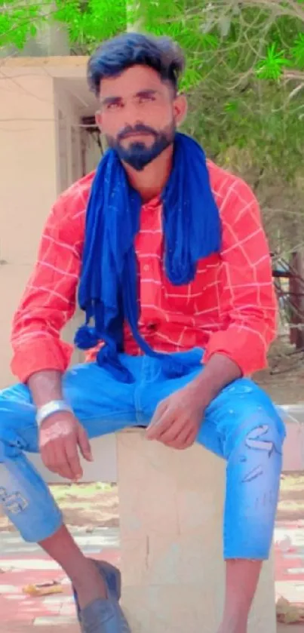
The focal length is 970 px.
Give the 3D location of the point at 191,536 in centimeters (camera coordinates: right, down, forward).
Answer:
(12, 66, 289)

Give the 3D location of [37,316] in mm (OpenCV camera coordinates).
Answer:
(-327, 0, 2768)

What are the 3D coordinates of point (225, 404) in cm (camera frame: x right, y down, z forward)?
(19, 22, 248)

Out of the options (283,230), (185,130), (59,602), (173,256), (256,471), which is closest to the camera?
(256,471)

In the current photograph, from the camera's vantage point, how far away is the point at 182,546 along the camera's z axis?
114 inches

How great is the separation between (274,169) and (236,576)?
815 cm

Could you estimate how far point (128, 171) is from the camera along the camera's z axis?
288cm

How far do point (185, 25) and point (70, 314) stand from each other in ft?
8.92

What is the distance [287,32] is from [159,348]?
366 centimetres

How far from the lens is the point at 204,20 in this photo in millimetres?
5145

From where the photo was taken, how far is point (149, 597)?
289 centimetres

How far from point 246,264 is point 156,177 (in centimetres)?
40

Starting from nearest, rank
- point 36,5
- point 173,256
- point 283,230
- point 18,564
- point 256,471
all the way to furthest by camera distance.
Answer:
point 256,471
point 173,256
point 18,564
point 36,5
point 283,230

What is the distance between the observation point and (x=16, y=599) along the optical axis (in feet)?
11.7

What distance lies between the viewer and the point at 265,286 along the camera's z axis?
8.80 feet

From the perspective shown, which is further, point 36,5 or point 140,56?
point 36,5

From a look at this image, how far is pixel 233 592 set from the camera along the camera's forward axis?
7.33 ft

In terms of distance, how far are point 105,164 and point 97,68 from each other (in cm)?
28

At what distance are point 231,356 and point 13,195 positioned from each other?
429cm

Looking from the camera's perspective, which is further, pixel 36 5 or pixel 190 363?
pixel 36 5

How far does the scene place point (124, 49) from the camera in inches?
108

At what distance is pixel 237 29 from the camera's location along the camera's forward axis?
19.1 ft
